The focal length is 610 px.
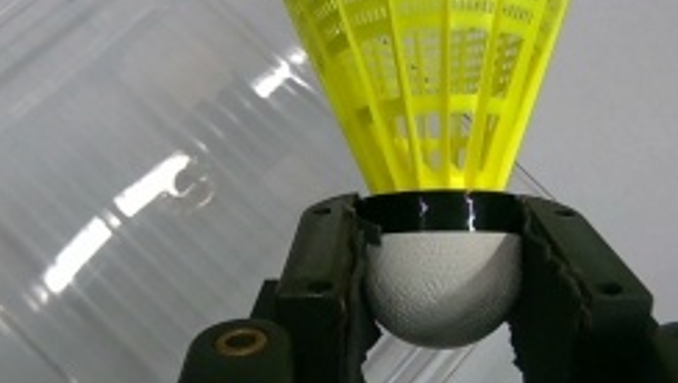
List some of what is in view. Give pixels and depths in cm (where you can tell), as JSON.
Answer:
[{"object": "tray", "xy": [43, 156], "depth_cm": 28.1}, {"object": "yellow shuttlecock", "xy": [432, 62]}]

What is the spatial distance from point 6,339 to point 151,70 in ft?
0.445

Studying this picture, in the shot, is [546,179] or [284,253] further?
[546,179]

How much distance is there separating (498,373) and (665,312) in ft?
0.303

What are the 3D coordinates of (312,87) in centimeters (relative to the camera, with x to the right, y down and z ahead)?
(-1.2, -5.1, 30.0)

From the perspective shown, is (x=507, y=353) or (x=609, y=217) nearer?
(x=507, y=353)

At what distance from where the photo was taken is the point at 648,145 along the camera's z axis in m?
0.308

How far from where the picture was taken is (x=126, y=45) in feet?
0.985

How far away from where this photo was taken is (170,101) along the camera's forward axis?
294mm

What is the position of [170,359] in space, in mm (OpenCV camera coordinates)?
(-72, 73, 261)

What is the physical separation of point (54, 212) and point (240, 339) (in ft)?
0.757

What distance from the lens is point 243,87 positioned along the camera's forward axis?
0.978ft

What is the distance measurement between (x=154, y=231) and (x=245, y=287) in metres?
0.048

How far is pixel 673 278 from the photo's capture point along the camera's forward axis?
290mm

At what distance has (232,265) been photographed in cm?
27.4

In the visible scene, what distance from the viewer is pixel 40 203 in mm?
274

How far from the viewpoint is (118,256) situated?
0.888 ft
